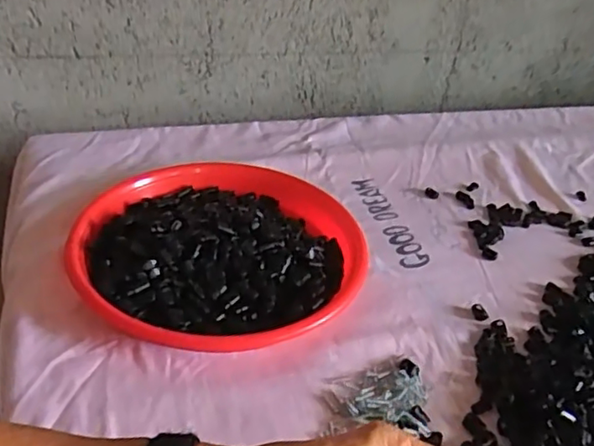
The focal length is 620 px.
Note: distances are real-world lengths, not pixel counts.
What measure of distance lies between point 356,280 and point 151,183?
0.237 meters

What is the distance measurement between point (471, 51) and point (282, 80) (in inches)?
13.64

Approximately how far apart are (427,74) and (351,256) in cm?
62.6

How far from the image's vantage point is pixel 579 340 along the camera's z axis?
0.501 metres

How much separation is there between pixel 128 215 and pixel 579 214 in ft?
1.572

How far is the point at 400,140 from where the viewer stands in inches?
30.56

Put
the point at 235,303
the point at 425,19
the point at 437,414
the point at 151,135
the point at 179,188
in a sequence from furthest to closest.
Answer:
the point at 425,19 > the point at 151,135 > the point at 179,188 > the point at 235,303 > the point at 437,414

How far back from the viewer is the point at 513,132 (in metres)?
0.828

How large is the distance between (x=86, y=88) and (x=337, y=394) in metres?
0.641

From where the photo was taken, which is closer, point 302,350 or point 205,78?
point 302,350

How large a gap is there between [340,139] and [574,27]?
615 mm

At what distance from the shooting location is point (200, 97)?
3.151ft

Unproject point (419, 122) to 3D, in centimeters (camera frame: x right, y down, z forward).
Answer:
(16.4, -13.5, 82.8)

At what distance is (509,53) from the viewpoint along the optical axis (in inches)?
43.55

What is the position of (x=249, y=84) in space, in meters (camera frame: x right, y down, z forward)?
(-0.075, -0.221, 0.980)

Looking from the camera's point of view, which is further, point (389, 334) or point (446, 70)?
point (446, 70)

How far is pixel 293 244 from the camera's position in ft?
1.797

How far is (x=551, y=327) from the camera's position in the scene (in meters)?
0.520

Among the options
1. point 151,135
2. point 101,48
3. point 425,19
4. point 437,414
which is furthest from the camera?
point 425,19

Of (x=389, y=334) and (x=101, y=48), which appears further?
(x=101, y=48)

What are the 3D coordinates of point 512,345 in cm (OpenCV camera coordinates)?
(17.4, 9.9, 49.7)

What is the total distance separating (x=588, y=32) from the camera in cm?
112.5

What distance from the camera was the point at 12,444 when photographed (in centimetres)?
28.2
